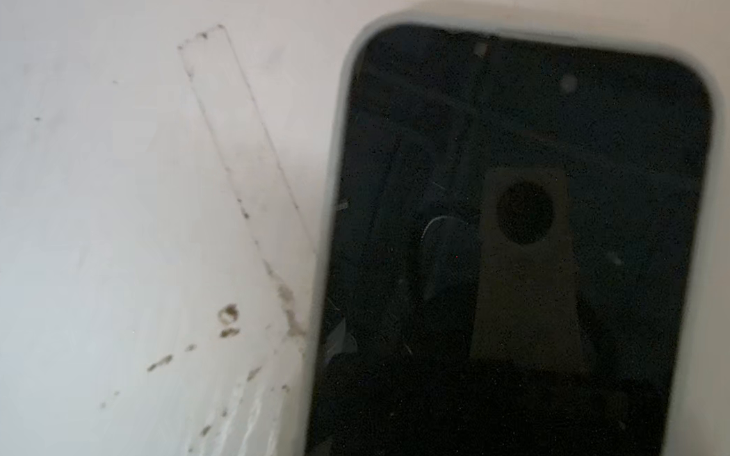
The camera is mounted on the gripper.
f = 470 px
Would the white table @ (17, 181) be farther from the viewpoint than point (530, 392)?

yes

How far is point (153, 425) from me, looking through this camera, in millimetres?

120 millimetres

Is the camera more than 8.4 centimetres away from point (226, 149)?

yes

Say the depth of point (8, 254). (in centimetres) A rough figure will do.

13 centimetres

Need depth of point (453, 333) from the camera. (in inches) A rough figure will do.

4 inches

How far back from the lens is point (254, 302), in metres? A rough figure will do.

0.11 metres

